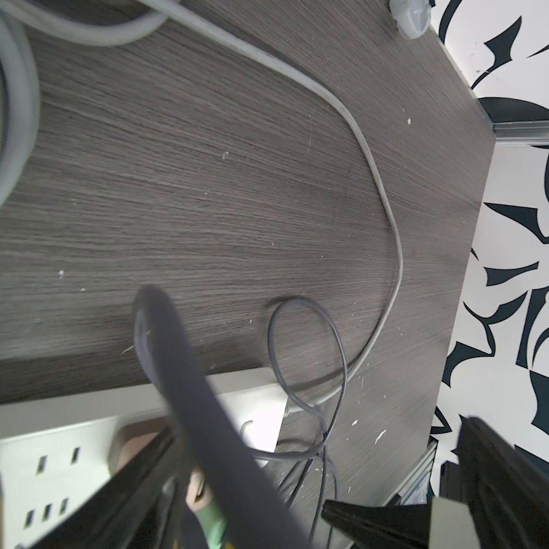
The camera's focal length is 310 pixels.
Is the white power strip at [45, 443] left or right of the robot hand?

left

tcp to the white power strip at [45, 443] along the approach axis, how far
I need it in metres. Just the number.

0.028

